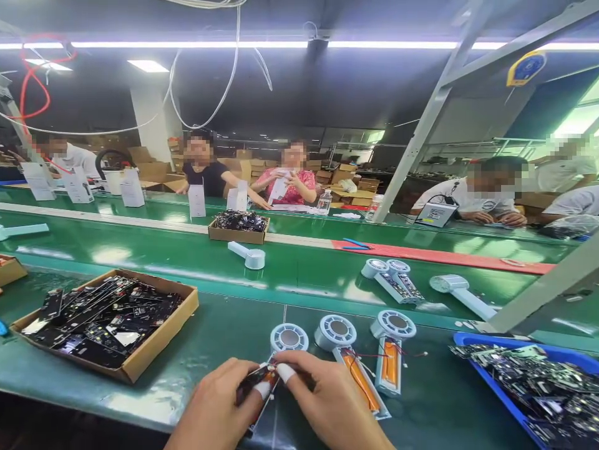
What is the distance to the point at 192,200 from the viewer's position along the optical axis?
2.702ft

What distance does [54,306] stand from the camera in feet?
0.827

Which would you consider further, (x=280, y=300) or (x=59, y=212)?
(x=59, y=212)

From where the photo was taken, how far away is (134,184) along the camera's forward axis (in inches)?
33.33

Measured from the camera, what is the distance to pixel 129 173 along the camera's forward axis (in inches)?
34.06

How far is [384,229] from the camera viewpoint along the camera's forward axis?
1298 mm

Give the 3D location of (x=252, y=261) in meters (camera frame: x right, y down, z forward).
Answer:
(-0.133, 0.136, 0.538)

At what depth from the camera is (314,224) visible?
127.5cm

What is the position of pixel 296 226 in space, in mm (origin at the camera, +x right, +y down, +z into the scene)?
(-26, 16, 1282)

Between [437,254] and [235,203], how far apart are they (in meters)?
0.860

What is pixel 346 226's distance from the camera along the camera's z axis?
125.7 centimetres

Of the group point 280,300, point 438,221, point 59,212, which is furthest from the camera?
point 438,221

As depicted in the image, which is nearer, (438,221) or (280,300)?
(280,300)

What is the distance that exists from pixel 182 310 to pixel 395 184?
3.460 feet

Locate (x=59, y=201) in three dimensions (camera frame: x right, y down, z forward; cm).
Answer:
(-147.3, -19.9, 94.6)

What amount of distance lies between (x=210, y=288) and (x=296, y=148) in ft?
4.016

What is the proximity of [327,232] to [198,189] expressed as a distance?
828mm

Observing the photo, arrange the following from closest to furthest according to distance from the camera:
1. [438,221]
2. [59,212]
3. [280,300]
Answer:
[280,300] < [59,212] < [438,221]

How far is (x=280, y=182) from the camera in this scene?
42.37 inches

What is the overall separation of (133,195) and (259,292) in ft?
3.061

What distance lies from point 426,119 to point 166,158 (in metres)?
5.851

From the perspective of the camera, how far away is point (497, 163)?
1.278 m
